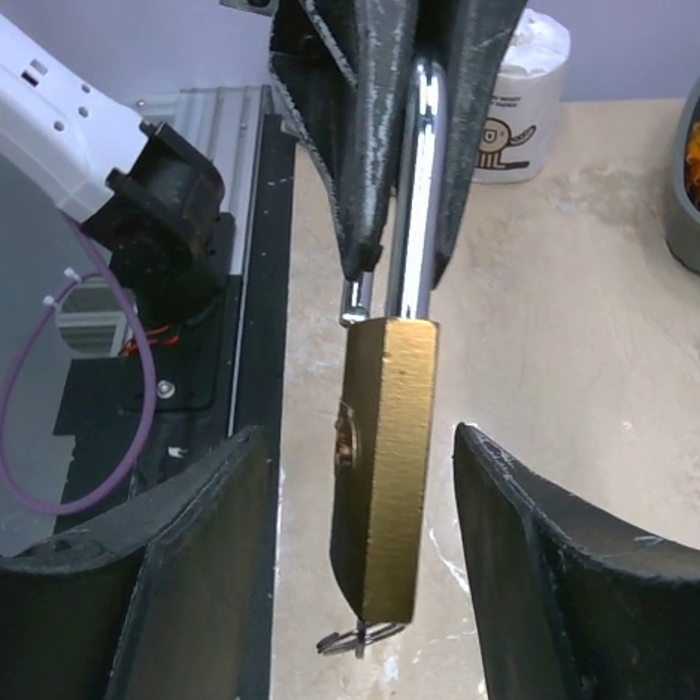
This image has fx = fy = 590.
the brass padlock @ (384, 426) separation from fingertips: 59 millimeters
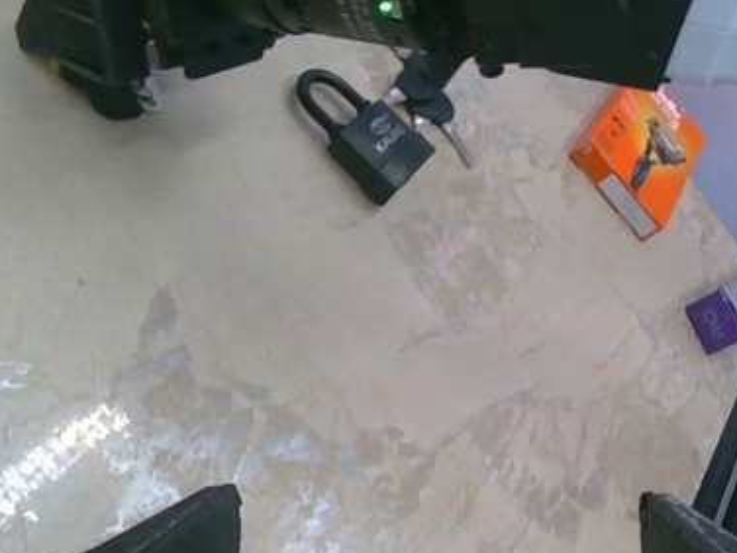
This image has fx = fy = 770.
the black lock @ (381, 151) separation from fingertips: 348 millimeters
